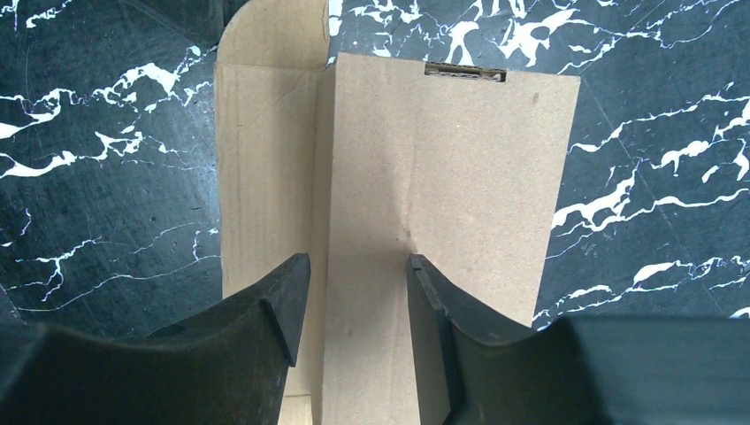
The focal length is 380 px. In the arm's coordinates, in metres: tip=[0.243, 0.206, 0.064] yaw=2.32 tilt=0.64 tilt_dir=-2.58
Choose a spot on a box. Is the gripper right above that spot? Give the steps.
Box: at (392, 157)
Going straight down, the gripper lands at: (355, 261)
Offset right in the image ≈ 0.013 m
Offset up in the image ≈ 0.041 m
Image right, in the arm's axes = (cos(yaw), sin(yaw)) = (cos(2.32), sin(2.32)) = (-0.681, 0.732)
Image up, in the arm's axes = (-sin(yaw), cos(yaw)) = (-0.732, -0.681)
Move = offset right × image right + offset up × image up = 0.013 × (-0.681, 0.732) + 0.041 × (-0.732, -0.681) = (-0.039, -0.018) m
New position = tip + move = (0.243, 0.206) + (-0.039, -0.018) = (0.204, 0.188) m
Length of the move = √((-0.039)² + (-0.018)²) = 0.043 m
Lined up (within 0.02 m)? 0.043 ≥ 0.02, so no
